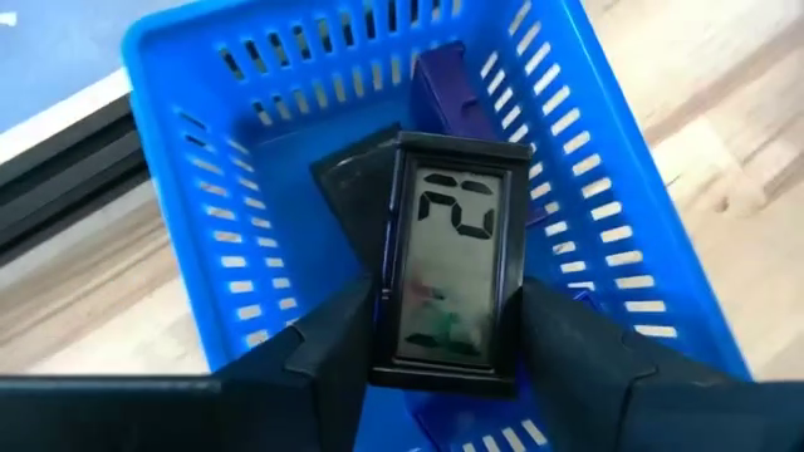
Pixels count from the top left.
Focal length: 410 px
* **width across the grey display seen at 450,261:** 2.1 cm
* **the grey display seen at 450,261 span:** 4.5 cm
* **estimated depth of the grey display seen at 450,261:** 9.8 cm
